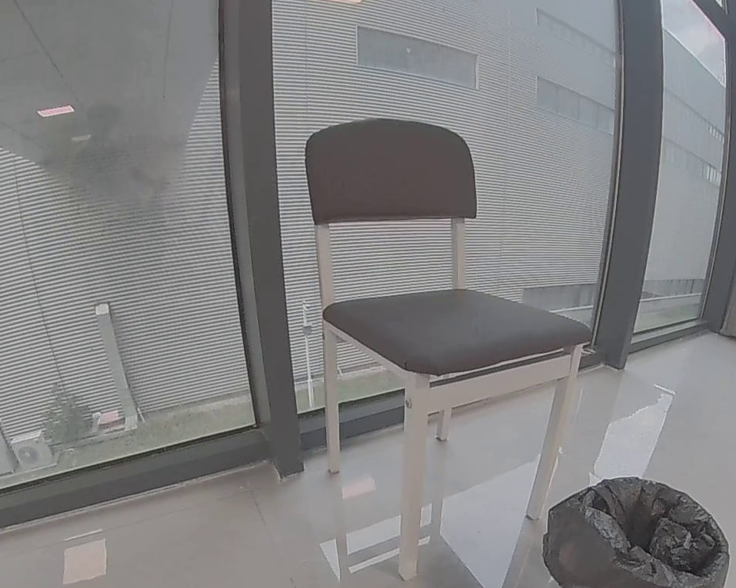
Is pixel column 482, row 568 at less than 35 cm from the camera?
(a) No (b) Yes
a
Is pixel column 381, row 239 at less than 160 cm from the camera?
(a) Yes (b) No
a
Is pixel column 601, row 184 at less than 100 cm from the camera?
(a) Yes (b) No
b
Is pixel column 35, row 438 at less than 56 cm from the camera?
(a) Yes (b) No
b
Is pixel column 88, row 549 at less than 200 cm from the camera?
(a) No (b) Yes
b
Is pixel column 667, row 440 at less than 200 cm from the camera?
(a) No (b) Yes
b
